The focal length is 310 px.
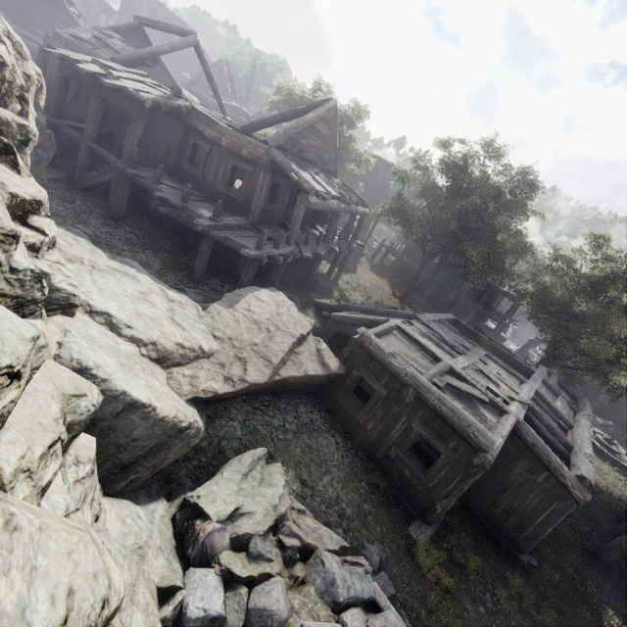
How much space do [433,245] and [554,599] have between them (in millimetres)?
18966

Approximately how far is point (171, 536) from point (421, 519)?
21.3ft

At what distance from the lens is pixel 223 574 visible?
467cm

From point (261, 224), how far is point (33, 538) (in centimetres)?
1415

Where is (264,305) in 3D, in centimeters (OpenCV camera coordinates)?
(-159, -27, 1008)

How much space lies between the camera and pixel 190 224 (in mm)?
12000

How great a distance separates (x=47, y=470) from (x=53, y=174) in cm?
1643

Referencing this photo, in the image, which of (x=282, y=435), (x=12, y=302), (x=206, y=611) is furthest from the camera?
(x=282, y=435)

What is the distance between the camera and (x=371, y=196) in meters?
34.8

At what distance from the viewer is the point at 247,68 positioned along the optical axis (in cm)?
4334

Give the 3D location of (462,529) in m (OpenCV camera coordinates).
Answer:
(4.31, 6.23, 9.04)

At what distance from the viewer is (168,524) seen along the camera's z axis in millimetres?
5207

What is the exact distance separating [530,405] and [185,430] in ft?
33.6

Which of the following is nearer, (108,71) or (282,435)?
(282,435)

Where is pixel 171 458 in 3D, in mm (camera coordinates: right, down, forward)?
(-2563, 2616, 5676)

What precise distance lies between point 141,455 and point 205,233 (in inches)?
342

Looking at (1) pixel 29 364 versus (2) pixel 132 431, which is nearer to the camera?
(1) pixel 29 364

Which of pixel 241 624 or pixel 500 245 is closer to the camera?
pixel 241 624

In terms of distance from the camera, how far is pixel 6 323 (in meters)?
2.58

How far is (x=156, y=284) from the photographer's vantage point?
28.3 ft

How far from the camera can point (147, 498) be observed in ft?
17.5

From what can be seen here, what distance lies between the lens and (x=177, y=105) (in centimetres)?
1321

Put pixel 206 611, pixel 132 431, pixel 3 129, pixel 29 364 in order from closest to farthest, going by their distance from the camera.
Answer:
pixel 29 364 < pixel 206 611 < pixel 132 431 < pixel 3 129
